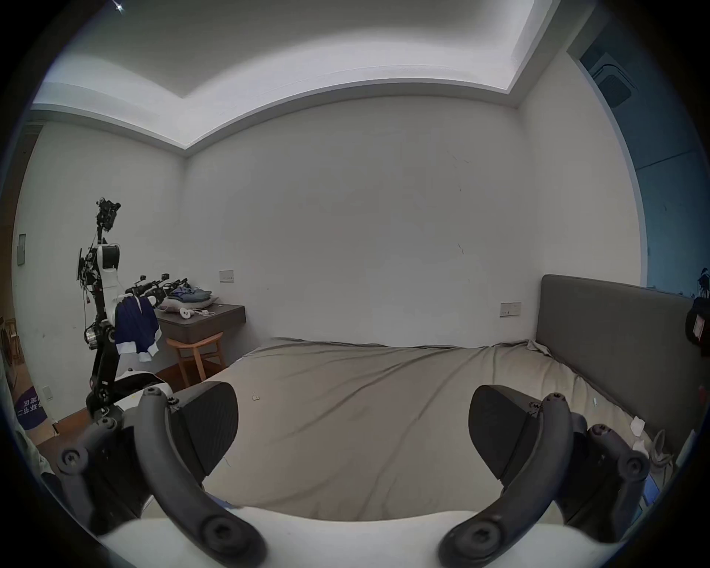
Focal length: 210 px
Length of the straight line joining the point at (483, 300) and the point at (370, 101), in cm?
about 167.3cm

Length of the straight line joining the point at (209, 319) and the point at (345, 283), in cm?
about 98.3cm

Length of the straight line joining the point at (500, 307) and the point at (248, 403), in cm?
about 156.5cm

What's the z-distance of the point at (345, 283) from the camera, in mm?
about 1409mm

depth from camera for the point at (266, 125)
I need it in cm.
about 138.9cm

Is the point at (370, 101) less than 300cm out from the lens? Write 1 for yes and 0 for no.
1

